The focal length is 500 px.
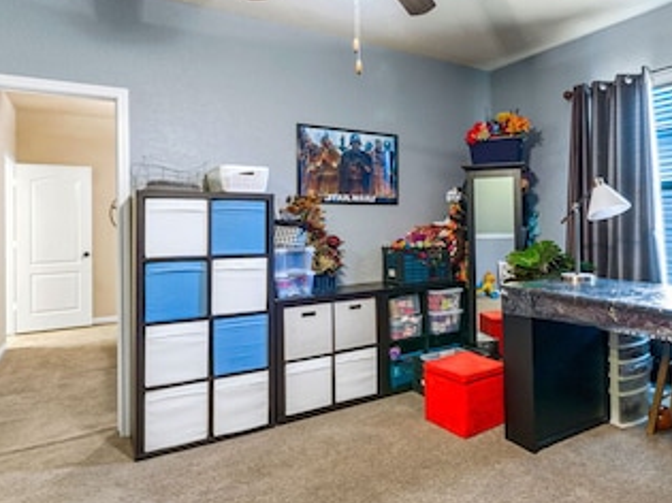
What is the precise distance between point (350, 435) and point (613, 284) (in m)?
1.72

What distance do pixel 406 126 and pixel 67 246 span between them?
457 cm

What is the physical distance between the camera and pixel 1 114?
5238 millimetres

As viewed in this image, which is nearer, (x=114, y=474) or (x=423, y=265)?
(x=114, y=474)

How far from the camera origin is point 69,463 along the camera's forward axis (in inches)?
117

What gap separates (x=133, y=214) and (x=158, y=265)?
1.05 ft

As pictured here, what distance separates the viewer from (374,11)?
128 inches

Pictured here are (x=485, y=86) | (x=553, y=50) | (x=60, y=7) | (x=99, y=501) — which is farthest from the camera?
(x=485, y=86)

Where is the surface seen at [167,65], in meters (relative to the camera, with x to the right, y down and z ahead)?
(-1.02, -1.19, 3.28)

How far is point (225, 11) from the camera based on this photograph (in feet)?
11.1

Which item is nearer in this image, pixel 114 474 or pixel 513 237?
pixel 114 474

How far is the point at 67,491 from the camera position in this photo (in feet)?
8.71

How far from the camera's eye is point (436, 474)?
2.47 m

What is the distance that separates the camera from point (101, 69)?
3.13 metres

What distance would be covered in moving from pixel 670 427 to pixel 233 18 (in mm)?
3757

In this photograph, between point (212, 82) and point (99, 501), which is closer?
point (99, 501)

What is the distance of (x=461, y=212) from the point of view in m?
3.99

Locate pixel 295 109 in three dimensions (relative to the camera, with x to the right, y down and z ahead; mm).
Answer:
(-256, -1045, 3674)

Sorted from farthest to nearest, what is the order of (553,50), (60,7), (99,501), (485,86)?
(485,86), (553,50), (60,7), (99,501)

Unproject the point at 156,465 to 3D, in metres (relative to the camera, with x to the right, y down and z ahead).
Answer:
(-0.89, 1.09, 2.86)

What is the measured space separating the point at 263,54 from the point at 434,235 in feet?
6.01

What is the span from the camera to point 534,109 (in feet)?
12.9

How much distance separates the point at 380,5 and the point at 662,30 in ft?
6.03
